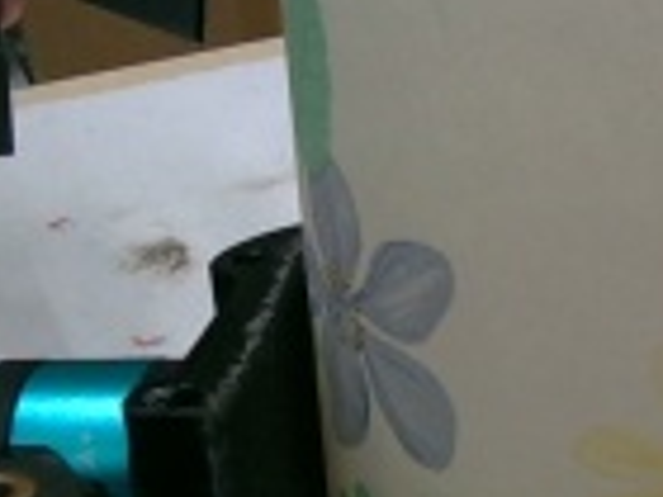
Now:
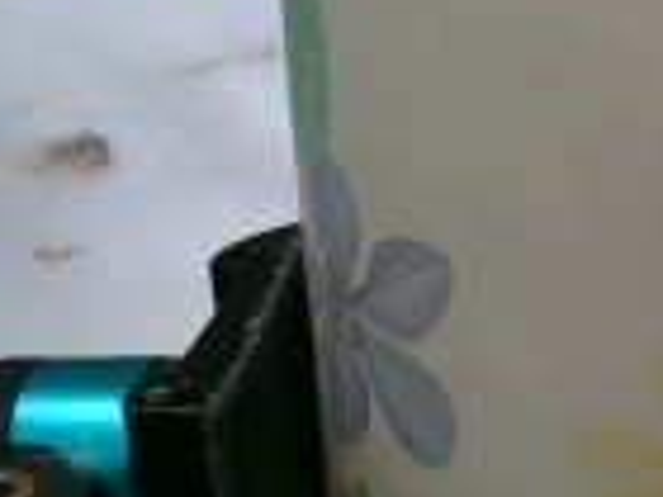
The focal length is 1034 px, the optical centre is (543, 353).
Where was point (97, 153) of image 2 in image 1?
[178, 257]
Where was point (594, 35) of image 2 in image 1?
moved
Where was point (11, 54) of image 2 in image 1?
[107, 165]
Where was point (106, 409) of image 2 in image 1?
on the gripper
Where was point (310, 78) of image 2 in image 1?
on the gripper
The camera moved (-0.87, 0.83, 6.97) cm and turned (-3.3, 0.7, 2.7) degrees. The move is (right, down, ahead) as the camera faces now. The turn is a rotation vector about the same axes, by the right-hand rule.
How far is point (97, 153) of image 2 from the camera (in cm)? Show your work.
Same point in image 1: (178, 257)
Lens distortion: small
Without the rotation = (178, 257) rotated by (3.3, -0.7, -2.7) degrees = (156, 214)
Disparity in y = 214 - 153 = 61 px
Pixels from centre = 214 - 353 = -139 px
Depth = (focal length * move down - pixels from centre * move ahead) / disparity = (1034 * 0.83 - (-139) * 6.97) / 61 = (858.22 - (-968.83)) / 61 = 1827.05 / 61 = 30.0 cm
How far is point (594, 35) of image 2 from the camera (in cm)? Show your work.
Same point in image 1: it moved, so can't triangulate
Depth by eye ~ 5.8 cm
